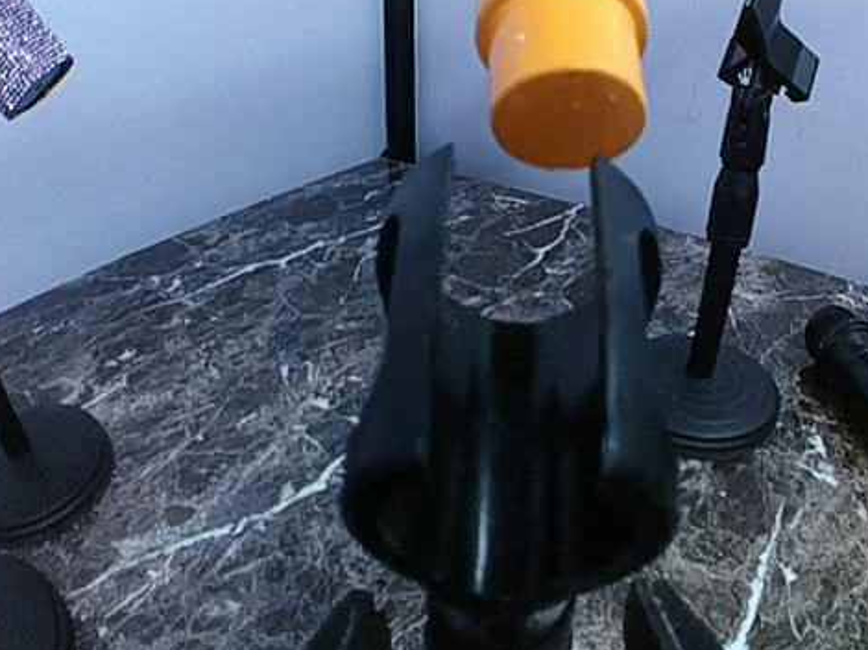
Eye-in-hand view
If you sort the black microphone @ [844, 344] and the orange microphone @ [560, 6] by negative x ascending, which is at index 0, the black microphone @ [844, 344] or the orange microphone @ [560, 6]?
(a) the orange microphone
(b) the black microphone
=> (b)
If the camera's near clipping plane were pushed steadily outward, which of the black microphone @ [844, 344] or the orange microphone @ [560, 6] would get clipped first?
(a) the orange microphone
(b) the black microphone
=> (a)
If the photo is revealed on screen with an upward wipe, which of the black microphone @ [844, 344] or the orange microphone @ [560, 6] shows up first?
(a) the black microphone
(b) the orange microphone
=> (a)
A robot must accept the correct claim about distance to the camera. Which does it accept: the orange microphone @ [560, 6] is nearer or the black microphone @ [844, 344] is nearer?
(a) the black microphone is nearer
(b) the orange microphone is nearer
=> (b)
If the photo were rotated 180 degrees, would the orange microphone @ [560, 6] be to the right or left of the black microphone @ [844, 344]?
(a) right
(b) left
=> (a)
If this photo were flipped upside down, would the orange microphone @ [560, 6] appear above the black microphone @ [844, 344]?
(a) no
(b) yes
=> (a)
